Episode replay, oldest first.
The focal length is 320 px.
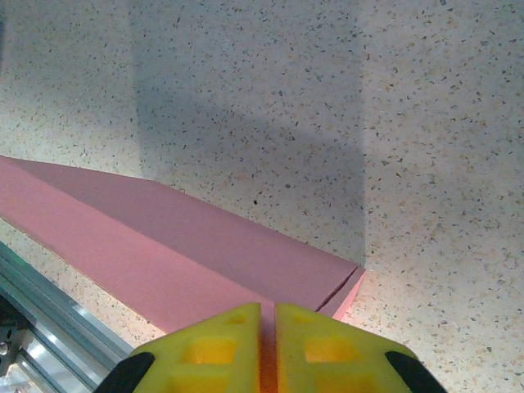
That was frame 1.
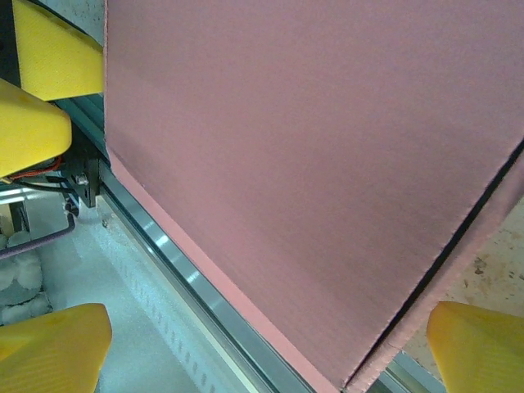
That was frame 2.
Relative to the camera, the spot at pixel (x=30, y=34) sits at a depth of 17.8 cm.
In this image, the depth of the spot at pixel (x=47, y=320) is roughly 7.9 cm.
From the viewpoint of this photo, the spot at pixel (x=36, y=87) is 19.3 cm away.
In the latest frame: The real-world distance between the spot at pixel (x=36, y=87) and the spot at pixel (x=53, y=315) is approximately 16.9 cm.
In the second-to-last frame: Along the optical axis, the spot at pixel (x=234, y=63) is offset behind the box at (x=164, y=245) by 14.4 cm.
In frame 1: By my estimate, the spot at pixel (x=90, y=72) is 34.3 cm from the camera.
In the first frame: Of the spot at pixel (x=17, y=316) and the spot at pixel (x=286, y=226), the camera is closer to the spot at pixel (x=286, y=226).
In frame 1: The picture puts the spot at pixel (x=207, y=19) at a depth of 28.8 cm.
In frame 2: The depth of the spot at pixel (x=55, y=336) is 7.1 cm.
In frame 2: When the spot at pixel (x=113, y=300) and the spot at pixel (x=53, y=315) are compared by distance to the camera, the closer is the spot at pixel (x=53, y=315).
